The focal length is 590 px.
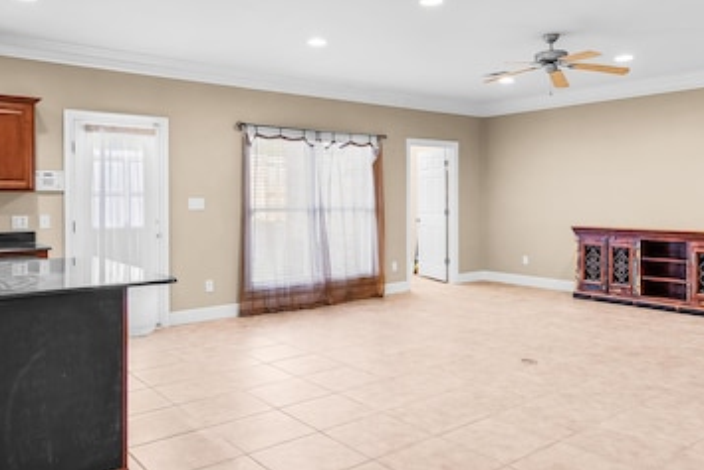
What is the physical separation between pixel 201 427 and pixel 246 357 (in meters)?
1.41

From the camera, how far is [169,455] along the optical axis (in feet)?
10.1

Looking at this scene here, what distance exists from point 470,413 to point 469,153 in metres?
5.85

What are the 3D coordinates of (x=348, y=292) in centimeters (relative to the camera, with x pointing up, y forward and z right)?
(-70, 740, -5)

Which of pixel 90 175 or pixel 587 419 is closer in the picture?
pixel 587 419

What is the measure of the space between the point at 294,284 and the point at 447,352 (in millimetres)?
2377

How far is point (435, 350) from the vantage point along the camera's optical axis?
5096mm

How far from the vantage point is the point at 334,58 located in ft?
19.2

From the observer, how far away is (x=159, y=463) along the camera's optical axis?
9.82 ft

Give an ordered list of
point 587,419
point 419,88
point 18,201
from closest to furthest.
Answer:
point 587,419
point 18,201
point 419,88

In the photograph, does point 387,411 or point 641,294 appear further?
point 641,294

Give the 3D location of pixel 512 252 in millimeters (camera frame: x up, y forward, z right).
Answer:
(-244, 8814, 2370)

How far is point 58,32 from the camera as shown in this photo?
489 centimetres

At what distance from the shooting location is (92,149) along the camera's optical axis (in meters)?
5.47

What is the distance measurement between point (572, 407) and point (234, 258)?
3.84 meters

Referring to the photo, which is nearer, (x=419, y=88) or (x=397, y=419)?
(x=397, y=419)

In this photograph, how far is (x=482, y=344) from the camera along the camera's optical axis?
5.30 metres

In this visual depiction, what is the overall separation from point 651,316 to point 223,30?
5.25 m

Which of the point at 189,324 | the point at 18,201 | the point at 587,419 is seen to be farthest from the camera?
the point at 189,324

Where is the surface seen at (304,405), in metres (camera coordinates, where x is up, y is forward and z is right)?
(-1.06, 3.78, -0.30)

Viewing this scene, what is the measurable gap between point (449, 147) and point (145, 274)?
6394mm

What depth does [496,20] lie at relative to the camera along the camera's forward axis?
15.1ft

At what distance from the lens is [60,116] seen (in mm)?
5268
